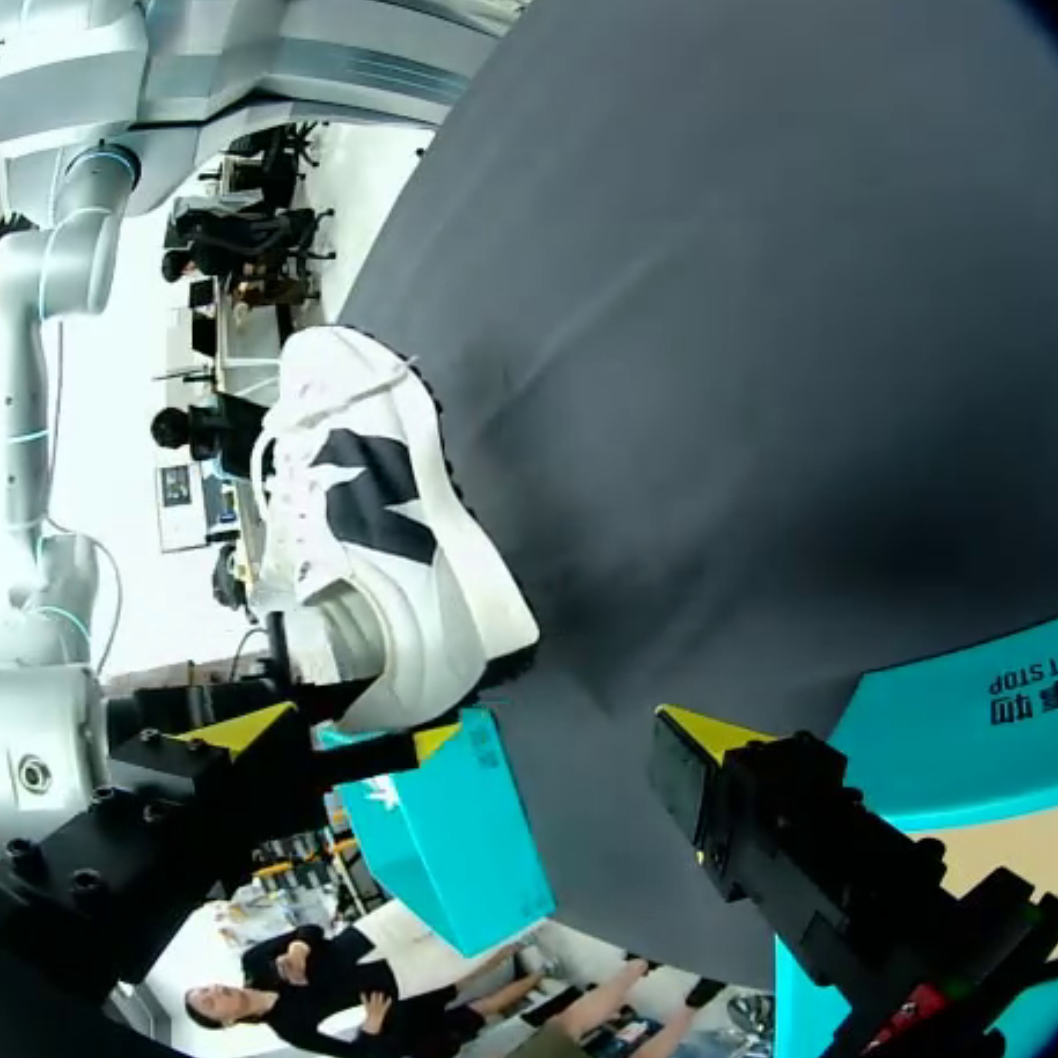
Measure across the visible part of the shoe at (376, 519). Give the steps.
Actual size ≈ 12.8 cm
Edges: (265, 571), (452, 484)
Apparent size = √((452 − 265)² + (571 − 484)²) = 206 px
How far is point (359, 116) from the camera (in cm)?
65.4
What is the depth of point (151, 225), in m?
3.085
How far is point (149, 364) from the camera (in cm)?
295.1
